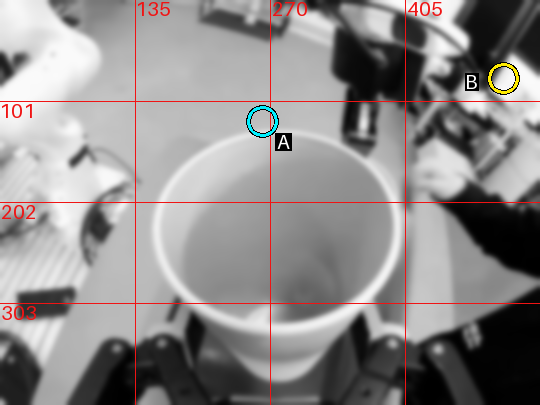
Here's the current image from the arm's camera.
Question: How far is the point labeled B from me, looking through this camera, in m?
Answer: 1.82 m.

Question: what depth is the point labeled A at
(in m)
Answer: 2.14 m.

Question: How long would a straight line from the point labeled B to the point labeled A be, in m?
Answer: 2.02 m.

